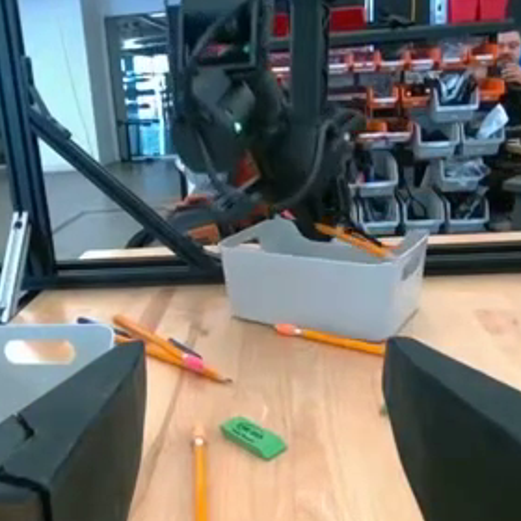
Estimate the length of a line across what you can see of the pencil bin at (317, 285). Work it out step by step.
Physical span ≈ 20.4 cm
Opposite edges: (223, 270), (420, 288)
Span in the image = √((420 - 223)² + (288 - 270)²) = 198 px
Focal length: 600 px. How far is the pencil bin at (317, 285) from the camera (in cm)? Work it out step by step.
Depth = focal length × physical span / span in the image = 600 × 20.4 / 198 = 61.8 cm
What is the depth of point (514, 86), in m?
2.243
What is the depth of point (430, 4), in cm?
217.4
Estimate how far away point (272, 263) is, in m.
0.592
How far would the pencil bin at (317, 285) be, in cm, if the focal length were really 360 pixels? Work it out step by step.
Depth = focal length × physical span / span in the image = 360 × 20.4 / 198 = 37.1 cm
